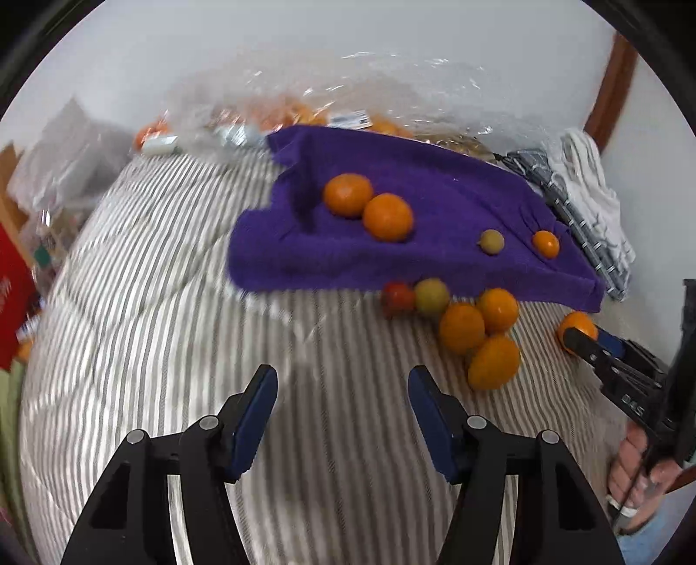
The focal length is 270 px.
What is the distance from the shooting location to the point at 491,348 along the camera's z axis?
14.4 centimetres

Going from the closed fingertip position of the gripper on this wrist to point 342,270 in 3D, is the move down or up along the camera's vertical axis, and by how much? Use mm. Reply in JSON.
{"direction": "up", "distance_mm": 53}

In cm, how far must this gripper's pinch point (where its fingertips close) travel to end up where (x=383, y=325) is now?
5.1

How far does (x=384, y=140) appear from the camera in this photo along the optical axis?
0.27 m

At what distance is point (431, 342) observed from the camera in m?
0.17

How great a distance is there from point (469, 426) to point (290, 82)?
41.2 centimetres

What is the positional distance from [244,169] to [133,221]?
130 millimetres

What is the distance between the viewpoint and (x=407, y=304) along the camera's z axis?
163 millimetres

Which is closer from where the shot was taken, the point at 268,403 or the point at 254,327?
the point at 268,403

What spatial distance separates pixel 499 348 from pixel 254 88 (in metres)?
0.39

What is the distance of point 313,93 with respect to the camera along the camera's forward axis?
0.931 ft

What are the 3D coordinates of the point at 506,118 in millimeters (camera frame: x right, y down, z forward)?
(263, -295, 297)

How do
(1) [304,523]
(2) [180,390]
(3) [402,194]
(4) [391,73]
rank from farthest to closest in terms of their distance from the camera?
(4) [391,73]
(3) [402,194]
(2) [180,390]
(1) [304,523]

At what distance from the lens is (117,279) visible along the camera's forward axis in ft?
0.50

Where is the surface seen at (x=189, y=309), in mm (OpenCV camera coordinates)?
(-100, 6, 152)

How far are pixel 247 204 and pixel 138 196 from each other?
138 mm

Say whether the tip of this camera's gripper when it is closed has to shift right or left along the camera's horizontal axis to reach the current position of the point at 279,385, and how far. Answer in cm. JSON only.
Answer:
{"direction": "left", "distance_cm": 3.5}

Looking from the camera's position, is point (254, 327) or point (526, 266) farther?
point (526, 266)

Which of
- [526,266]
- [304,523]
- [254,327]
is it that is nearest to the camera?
[304,523]

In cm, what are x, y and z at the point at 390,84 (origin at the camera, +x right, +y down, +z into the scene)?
(7.0, -32.5, 30.0)

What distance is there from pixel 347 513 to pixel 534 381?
163 millimetres

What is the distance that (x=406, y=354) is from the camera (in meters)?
0.16

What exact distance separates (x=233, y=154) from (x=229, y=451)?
1.026ft

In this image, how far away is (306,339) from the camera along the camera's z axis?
0.16 meters

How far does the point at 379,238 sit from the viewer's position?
0.20m

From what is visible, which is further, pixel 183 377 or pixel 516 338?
pixel 516 338

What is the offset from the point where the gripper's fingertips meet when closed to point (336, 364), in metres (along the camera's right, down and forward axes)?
(-0.004, 0.002, 0.020)
